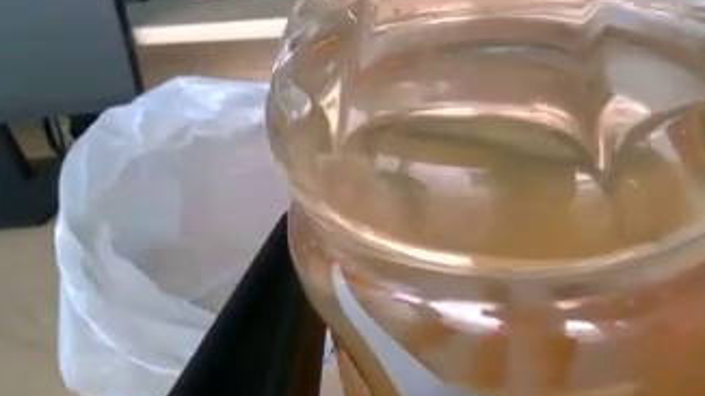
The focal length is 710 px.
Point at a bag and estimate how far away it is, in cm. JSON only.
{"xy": [171, 182], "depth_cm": 63.0}
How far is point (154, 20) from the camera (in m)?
0.761
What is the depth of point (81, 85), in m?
0.787
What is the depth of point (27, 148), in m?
0.924
